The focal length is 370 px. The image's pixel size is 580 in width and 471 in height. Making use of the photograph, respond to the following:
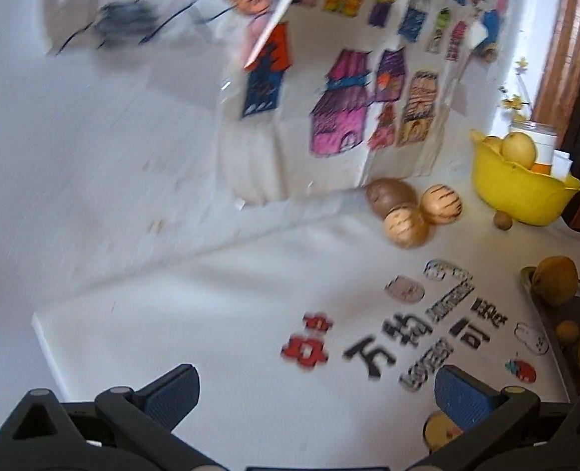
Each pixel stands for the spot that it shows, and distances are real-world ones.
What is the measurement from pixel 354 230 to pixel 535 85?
1.634 ft

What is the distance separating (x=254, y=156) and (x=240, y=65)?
77 millimetres

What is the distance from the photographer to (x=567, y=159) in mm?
490

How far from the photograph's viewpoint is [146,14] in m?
0.19

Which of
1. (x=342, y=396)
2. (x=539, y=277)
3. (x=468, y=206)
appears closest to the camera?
(x=342, y=396)

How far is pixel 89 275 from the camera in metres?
0.25

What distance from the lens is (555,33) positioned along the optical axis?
1.544 ft

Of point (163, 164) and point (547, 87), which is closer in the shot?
point (163, 164)

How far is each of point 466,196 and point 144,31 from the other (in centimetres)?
52.2

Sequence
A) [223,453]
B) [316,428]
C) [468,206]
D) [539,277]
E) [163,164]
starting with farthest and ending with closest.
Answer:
[468,206], [539,277], [163,164], [316,428], [223,453]

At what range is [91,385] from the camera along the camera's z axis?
0.19m

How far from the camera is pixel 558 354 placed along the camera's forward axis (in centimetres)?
24.1

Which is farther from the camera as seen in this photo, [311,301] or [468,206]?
[468,206]

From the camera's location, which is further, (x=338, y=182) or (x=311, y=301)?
(x=338, y=182)

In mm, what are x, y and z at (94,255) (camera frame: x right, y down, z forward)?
(-147, 11, 249)

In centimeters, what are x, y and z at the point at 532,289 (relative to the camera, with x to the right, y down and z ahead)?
(25.3, 5.1, 32.4)

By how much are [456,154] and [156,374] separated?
21.94 inches

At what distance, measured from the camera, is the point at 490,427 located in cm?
6.5

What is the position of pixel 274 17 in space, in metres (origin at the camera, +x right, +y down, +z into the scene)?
(-0.014, -0.155, 0.230)

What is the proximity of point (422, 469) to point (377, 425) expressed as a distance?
0.519 ft

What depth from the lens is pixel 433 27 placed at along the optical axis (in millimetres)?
368

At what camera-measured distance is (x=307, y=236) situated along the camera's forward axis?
1.203ft
